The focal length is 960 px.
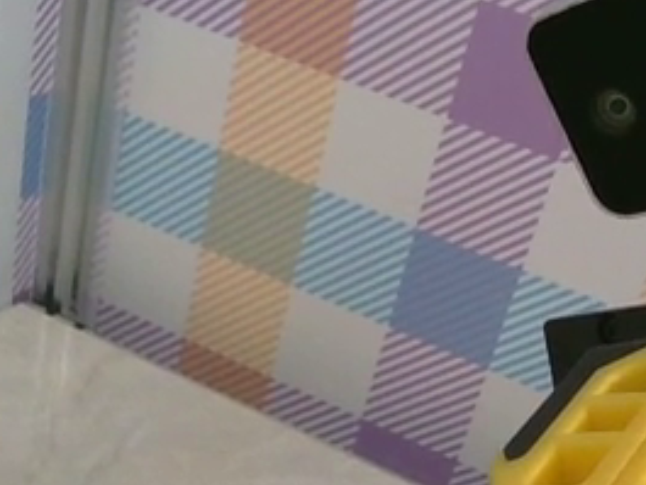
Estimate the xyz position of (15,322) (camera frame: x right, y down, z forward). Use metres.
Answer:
(-0.240, 0.065, 0.802)

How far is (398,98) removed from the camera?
712 mm

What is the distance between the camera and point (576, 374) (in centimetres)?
15.5

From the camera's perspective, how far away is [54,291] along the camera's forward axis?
2.869 ft

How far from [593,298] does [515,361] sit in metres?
0.083

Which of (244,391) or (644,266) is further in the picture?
(244,391)

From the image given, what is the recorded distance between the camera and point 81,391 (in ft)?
2.407

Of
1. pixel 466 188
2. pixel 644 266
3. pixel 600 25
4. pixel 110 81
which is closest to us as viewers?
pixel 600 25

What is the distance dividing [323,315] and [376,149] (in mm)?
149

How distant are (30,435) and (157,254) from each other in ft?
0.718

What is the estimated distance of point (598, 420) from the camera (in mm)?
140

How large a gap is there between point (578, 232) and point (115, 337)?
0.440 m

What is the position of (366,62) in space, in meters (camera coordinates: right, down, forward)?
(0.034, -0.132, 0.715)

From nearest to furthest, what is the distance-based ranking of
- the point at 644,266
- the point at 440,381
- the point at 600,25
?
the point at 600,25
the point at 644,266
the point at 440,381

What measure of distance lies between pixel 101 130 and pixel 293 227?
18.0 centimetres

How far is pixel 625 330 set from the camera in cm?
17.7

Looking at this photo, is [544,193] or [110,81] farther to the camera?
[110,81]

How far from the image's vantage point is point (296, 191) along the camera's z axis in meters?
0.772

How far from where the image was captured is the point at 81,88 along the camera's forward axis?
802 mm

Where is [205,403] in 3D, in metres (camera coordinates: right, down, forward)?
(-0.087, 0.124, 0.751)

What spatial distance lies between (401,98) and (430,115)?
26 millimetres

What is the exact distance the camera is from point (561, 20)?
0.547ft

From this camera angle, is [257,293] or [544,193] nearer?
[544,193]
